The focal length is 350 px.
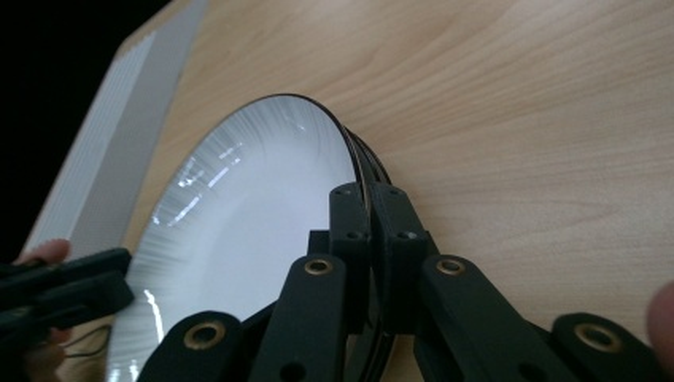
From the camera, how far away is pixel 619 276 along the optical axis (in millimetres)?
115

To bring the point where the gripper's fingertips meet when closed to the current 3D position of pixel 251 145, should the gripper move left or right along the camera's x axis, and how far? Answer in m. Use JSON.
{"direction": "left", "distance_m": 0.059}

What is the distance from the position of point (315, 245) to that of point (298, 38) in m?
0.258

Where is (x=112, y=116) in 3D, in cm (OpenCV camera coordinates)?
(-34.7, -11.4, 53.1)

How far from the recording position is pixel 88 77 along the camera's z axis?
2.891 ft

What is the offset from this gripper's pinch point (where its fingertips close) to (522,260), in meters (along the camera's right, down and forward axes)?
(0.063, 0.020, 0.021)

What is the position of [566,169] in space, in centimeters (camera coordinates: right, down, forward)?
(9.2, -0.8, 13.7)

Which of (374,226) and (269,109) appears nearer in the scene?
(374,226)

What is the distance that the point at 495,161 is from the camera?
0.509 ft

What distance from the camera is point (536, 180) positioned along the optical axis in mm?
142

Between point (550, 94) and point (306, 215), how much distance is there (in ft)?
0.415

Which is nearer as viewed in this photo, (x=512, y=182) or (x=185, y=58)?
(x=512, y=182)

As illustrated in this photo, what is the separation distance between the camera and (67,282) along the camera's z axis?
21.2 centimetres

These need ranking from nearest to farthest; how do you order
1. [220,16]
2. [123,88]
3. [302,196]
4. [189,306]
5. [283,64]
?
[302,196] < [189,306] < [283,64] < [220,16] < [123,88]

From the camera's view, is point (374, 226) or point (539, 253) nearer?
point (374, 226)

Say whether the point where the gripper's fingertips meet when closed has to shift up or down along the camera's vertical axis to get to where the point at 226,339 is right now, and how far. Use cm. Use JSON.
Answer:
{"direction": "down", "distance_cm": 1.7}

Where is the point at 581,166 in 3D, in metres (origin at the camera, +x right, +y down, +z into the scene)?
(0.096, -0.010, 0.134)

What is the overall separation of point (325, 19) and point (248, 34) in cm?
11.4

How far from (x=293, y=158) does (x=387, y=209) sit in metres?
0.108

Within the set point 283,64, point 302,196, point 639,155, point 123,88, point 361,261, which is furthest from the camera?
point 123,88

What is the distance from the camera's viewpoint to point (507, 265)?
13.6cm

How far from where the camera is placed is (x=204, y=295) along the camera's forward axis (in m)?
0.207

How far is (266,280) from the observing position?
0.184 m

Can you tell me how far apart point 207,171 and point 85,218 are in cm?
31.0

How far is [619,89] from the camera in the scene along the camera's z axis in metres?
0.137

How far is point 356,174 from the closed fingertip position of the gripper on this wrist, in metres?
0.015

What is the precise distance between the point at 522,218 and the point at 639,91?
66 millimetres
